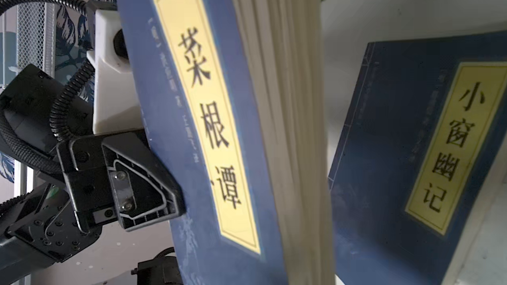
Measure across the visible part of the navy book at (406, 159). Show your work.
Real size ≈ 12.3 cm
Edge pixels: (343, 129), (492, 200)
Apparent size = √((492 − 343)² + (200 − 129)²) = 165 px
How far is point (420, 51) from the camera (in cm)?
18.2
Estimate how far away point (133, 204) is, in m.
0.161
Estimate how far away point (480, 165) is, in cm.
14.2
